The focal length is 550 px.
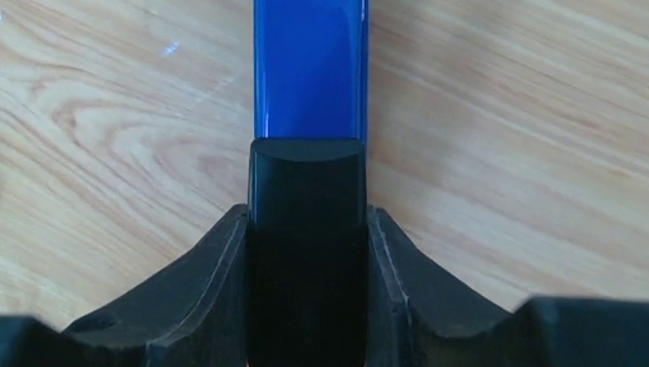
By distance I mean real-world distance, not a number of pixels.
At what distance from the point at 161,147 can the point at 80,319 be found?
0.12 meters

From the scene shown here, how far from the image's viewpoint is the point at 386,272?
3.82 inches

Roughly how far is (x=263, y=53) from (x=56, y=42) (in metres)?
0.10

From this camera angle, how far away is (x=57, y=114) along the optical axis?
19.0 cm

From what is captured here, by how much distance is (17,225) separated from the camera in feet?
0.66

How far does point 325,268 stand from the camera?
0.13 metres

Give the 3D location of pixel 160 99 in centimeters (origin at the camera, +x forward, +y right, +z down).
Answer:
(18.6, -5.7, -2.9)

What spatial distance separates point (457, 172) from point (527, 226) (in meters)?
0.03

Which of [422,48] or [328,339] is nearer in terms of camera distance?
[328,339]

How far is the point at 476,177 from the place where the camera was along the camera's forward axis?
0.18m

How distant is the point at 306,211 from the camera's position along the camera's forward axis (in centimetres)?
12.5

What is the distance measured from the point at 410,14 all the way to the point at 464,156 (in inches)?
1.96

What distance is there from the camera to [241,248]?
0.407 feet

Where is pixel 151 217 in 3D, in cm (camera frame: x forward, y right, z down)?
(19.5, -6.2, 1.2)

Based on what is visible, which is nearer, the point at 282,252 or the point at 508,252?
the point at 282,252

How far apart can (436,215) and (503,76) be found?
0.05m

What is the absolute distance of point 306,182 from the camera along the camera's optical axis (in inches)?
4.88

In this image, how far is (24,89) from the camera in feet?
0.62

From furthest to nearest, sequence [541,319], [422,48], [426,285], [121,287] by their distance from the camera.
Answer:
[121,287] > [422,48] > [426,285] > [541,319]

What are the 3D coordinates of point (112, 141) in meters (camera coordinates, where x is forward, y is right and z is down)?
(0.191, -0.076, -0.015)

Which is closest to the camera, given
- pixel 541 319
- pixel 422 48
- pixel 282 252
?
pixel 541 319

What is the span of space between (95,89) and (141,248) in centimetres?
5.9
